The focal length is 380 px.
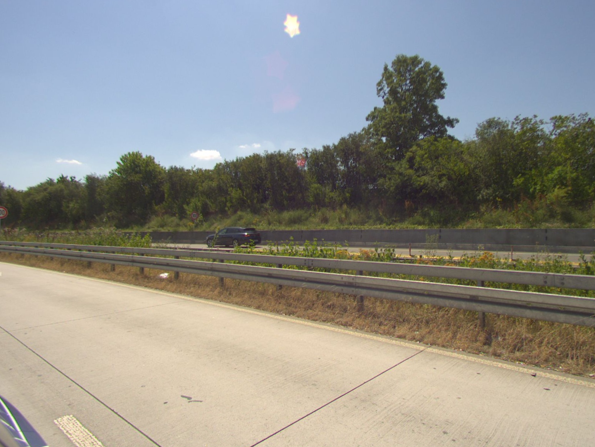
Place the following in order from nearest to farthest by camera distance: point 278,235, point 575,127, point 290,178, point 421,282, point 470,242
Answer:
point 421,282
point 470,242
point 575,127
point 278,235
point 290,178

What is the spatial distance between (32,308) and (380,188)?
73.0 ft

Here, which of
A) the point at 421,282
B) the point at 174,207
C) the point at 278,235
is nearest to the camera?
the point at 421,282

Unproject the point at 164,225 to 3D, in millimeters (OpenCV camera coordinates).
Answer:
(-13586, 178, 40064)

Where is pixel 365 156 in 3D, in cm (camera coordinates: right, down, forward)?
(487, -462, 2696)

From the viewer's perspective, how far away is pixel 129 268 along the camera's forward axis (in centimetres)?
1260

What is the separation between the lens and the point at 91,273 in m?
13.0

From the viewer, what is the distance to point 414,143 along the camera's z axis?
2575cm

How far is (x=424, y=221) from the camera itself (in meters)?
22.5

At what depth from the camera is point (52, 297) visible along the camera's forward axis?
28.7ft

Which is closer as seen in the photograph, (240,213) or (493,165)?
(493,165)

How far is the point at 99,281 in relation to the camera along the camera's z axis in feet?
37.1

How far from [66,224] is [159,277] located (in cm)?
5177

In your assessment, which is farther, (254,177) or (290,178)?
(254,177)

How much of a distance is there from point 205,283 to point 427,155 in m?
18.6

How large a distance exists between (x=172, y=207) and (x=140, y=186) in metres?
6.15

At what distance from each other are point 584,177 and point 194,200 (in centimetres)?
3148

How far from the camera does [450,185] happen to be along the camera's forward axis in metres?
22.1

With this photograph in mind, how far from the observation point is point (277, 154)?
109 ft

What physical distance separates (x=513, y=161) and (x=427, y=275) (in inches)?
789

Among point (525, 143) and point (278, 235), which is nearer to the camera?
point (525, 143)

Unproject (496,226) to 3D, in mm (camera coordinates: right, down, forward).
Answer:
(10411, 122, 19655)

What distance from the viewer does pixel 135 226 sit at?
42938mm
